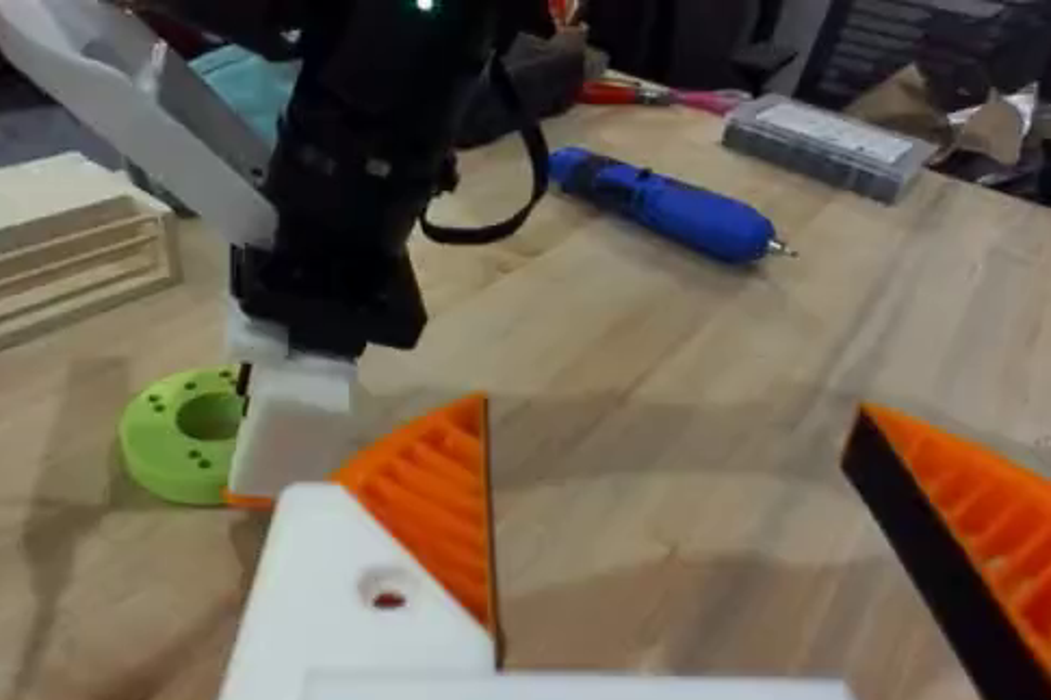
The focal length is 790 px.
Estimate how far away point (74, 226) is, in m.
0.47
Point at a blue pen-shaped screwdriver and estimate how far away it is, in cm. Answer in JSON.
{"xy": [659, 200], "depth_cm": 63.5}
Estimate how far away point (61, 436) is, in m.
0.40
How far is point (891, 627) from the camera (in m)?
0.36
